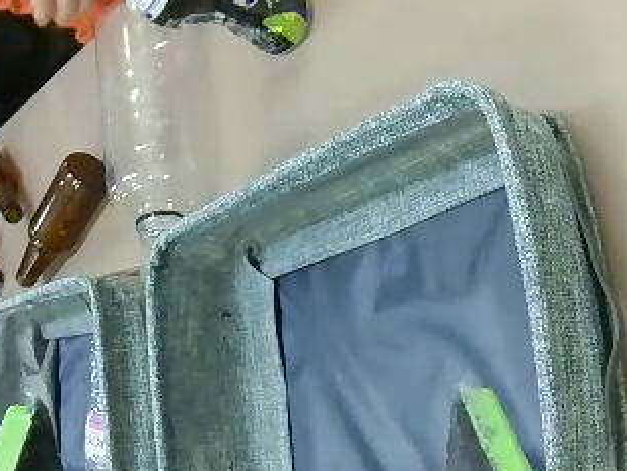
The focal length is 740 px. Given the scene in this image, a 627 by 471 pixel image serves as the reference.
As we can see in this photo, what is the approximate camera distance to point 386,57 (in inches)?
18.84

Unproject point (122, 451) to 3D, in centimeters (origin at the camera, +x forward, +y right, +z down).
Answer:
(52.5, -14.1, 16.4)

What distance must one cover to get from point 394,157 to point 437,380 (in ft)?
0.421

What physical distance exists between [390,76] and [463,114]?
146 millimetres

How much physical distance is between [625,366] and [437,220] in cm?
13.9

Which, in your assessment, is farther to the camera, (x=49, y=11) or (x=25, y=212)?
(x=25, y=212)

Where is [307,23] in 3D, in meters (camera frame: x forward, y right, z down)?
(0.536, -0.003, -0.159)

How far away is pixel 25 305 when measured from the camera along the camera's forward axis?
2.150 feet

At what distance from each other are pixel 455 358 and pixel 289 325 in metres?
0.140

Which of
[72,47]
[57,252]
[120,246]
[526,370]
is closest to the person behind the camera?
[526,370]

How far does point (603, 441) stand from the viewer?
0.297 meters

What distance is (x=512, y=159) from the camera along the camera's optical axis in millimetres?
298

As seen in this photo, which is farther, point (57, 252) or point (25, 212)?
point (25, 212)

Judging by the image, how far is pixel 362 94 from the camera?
1.609 feet

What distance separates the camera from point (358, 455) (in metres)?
0.446

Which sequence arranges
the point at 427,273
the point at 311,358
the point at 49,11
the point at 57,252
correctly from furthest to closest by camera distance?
the point at 57,252
the point at 49,11
the point at 311,358
the point at 427,273

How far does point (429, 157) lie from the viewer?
15.59 inches

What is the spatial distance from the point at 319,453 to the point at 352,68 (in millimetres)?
262

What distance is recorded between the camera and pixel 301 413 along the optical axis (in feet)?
1.593

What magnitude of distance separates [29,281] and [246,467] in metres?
0.466

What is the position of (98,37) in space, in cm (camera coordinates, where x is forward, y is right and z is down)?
(81.6, -25.0, -23.4)

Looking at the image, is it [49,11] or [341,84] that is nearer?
[341,84]

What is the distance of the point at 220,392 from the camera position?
50.6 centimetres
